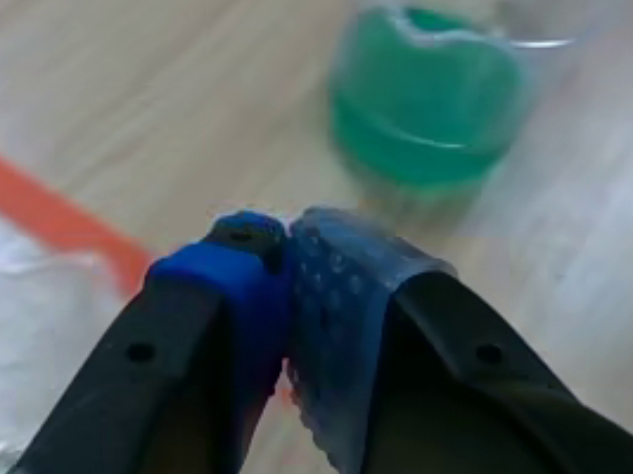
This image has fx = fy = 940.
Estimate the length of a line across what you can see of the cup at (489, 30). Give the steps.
True size: about 7.8 cm
Edges: (353, 16), (587, 40)
Size in pixels = sqrt((587 - 353)^2 + (40 - 16)^2) = 235 px
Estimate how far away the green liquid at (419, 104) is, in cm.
34.0
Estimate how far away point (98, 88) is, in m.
0.367
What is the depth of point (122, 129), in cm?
35.6
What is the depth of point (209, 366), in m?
0.101
